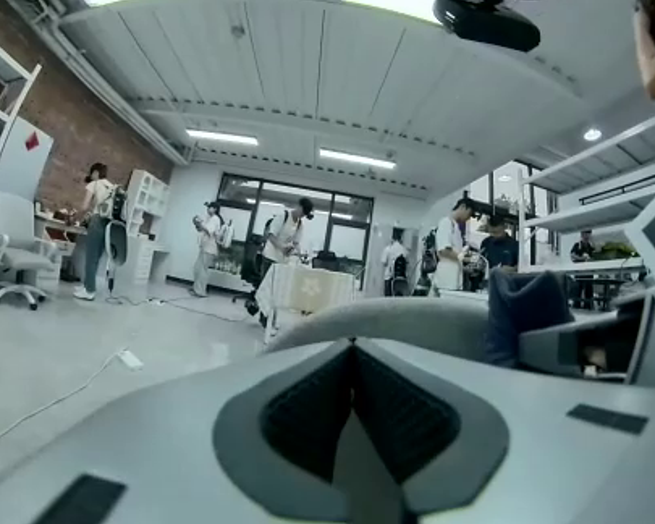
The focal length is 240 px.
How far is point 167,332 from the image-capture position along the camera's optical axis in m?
2.159

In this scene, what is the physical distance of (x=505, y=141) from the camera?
278.2 centimetres

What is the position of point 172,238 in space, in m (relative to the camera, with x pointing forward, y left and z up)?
(4.839, 3.348, 0.406)

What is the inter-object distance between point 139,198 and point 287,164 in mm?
3075

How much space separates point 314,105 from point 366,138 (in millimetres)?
930

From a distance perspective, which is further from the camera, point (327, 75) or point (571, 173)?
point (327, 75)

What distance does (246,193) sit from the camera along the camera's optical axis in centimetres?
505.6

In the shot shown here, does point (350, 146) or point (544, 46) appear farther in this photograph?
point (350, 146)

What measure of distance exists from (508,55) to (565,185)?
1423 mm

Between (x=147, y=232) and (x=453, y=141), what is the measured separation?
608.5 centimetres

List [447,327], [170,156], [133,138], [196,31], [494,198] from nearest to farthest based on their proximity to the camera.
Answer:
[447,327], [196,31], [133,138], [170,156], [494,198]

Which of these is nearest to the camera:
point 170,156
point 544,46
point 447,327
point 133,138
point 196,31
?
point 447,327

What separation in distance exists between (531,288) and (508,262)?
8.181 ft

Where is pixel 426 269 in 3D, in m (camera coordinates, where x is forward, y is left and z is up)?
(2.236, -0.938, -0.088)

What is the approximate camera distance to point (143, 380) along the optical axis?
1.283 metres

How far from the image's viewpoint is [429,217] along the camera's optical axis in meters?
5.175

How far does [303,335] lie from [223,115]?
4.090 metres

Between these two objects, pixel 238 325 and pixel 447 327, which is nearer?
pixel 447 327

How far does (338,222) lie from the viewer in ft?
17.342

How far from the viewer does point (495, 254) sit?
2.113m

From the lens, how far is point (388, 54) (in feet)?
6.081

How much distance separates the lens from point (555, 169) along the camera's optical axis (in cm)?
152.3

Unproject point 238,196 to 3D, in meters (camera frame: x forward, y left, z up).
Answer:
(5.035, 1.952, 1.375)
